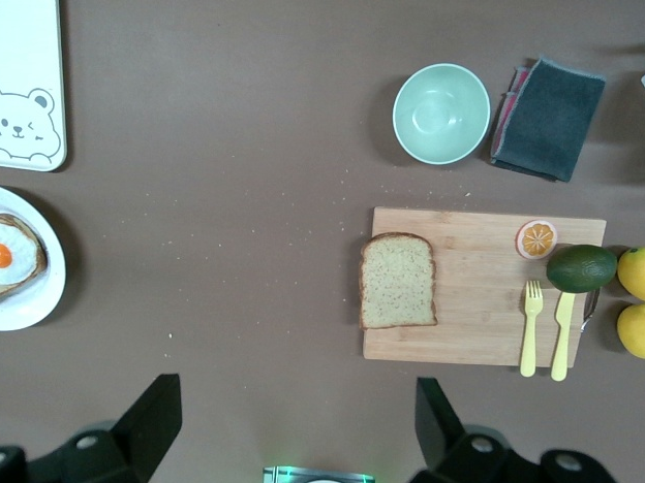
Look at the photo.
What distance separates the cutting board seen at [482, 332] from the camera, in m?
The camera is 0.602 m from the cutting board seen at [482, 332].
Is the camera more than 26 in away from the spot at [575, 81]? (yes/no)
No.
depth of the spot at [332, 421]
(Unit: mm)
Its depth is about 667 mm.
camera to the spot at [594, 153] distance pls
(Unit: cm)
Close to 54.3 cm.
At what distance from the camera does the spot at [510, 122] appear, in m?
About 0.519 m from the camera.
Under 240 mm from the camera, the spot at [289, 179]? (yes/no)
No.
